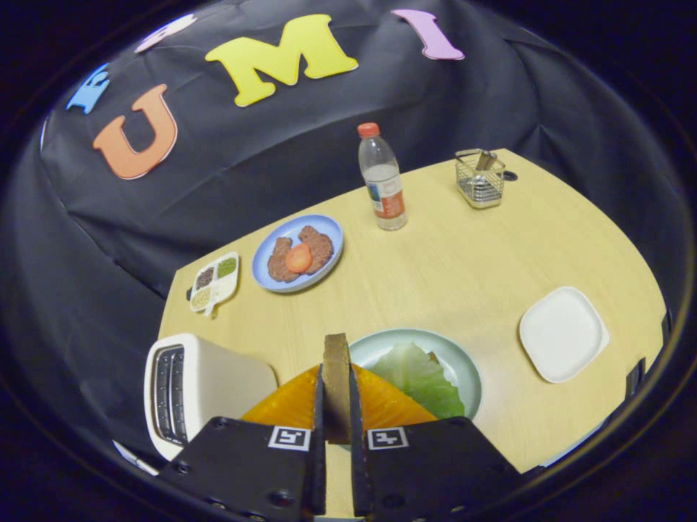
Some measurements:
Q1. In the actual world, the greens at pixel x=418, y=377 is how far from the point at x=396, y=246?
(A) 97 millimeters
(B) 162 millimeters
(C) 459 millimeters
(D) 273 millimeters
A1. (D) 273 millimeters

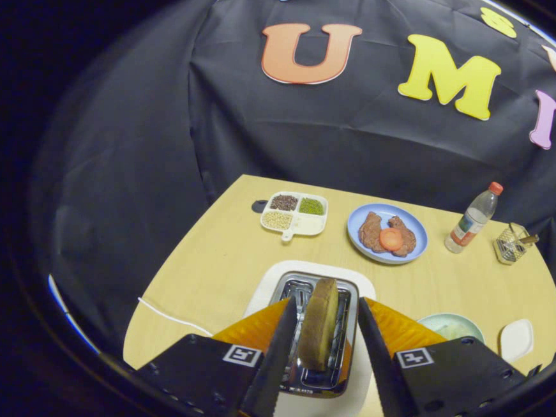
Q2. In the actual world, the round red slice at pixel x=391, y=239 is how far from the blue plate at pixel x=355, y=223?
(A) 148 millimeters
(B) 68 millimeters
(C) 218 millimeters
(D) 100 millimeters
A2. (D) 100 millimeters

